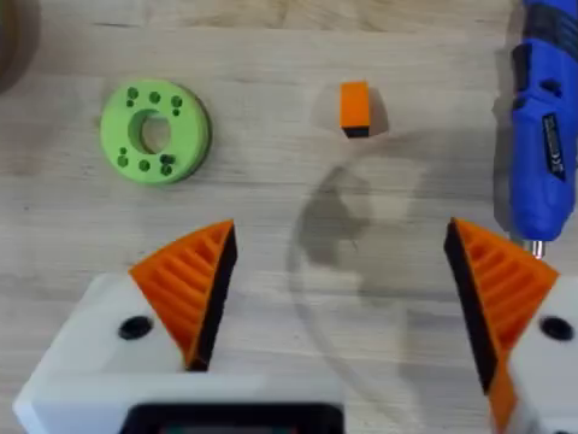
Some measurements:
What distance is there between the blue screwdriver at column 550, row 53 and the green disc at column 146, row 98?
12.6 in

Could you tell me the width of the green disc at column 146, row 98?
3.6 in

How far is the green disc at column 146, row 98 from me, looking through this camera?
14.4 in

